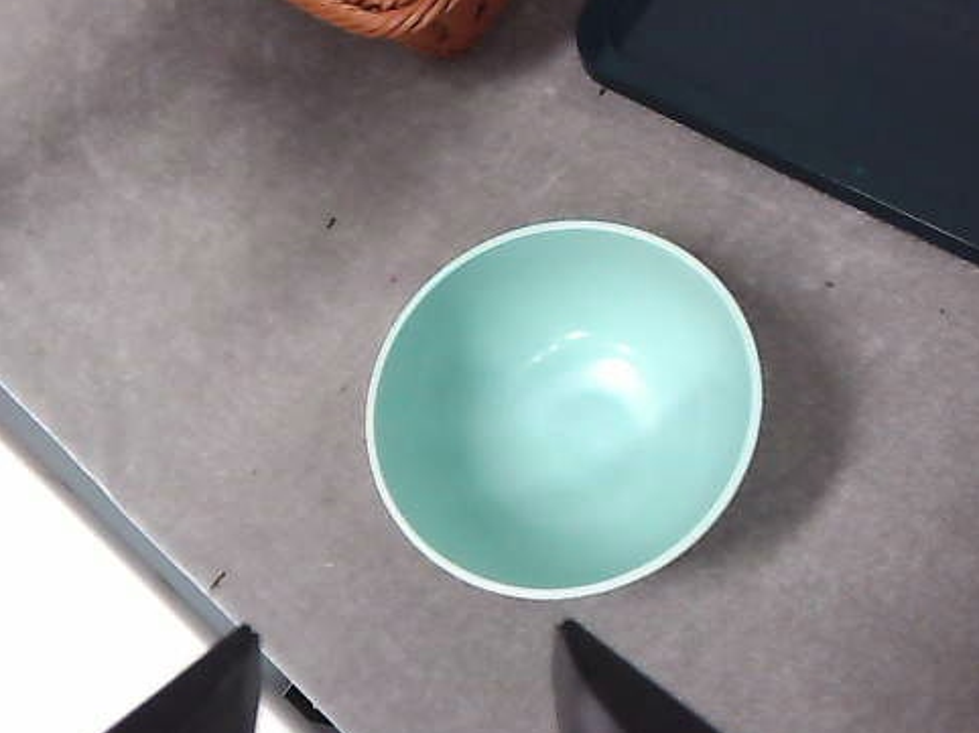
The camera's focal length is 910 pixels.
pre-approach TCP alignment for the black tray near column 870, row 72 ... Right: 16.3 cm, up: 7.4 cm
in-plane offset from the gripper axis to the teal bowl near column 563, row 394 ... Right: 5.8 cm, down: 3.5 cm
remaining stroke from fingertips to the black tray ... 24.1 cm
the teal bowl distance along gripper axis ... 21.1 cm
